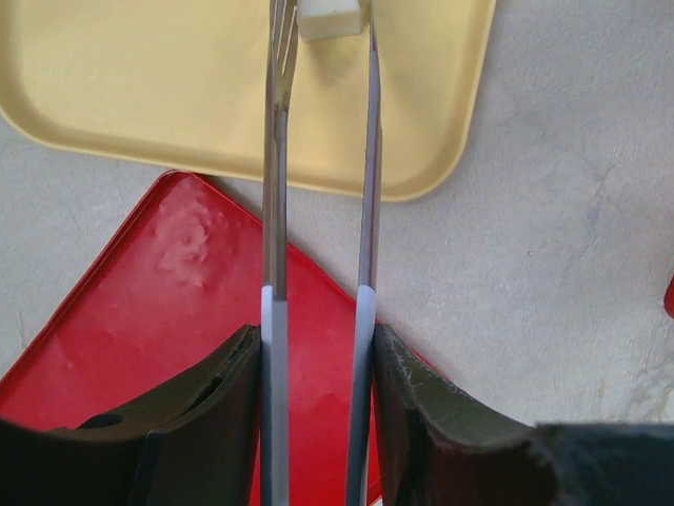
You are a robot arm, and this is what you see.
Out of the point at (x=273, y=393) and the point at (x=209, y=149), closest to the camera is the point at (x=273, y=393).
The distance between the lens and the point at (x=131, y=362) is 25 centimetres.
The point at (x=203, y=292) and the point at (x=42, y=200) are 9 centimetres apart.
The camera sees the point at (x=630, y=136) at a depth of 22 centimetres.
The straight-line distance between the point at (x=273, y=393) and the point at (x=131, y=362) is 16 centimetres.
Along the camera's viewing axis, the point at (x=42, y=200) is 23 centimetres out.
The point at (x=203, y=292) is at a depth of 24 centimetres.
